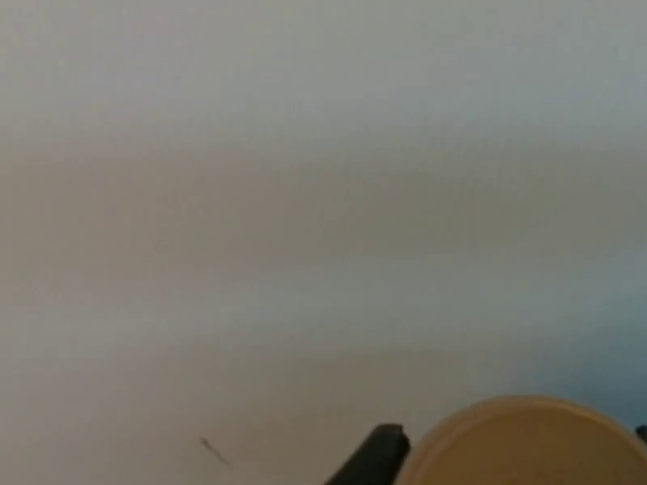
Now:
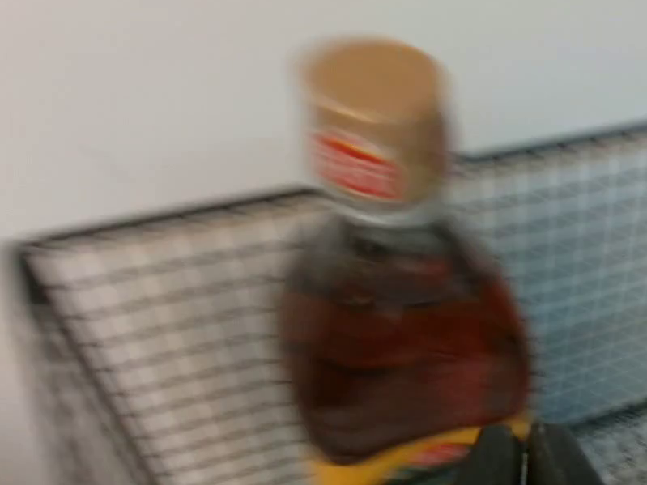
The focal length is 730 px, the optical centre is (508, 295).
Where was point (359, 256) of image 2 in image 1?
out of view
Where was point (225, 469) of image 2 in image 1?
out of view
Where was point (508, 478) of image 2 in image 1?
on the gripper
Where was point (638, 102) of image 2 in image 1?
out of view
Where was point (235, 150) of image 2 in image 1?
hidden
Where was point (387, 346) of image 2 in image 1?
out of view
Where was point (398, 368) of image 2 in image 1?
out of view
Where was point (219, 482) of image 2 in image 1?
out of view
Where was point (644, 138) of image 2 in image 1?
out of view
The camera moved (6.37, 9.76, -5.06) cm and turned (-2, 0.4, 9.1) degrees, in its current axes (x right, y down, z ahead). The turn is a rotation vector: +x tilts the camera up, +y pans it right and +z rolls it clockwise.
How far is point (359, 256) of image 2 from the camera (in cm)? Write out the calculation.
Same point in image 1: out of view, so can't triangulate
Depth ≈ 17.5 cm
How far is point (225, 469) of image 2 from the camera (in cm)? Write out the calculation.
Same point in image 1: out of view, so can't triangulate
Depth ≈ 37.1 cm
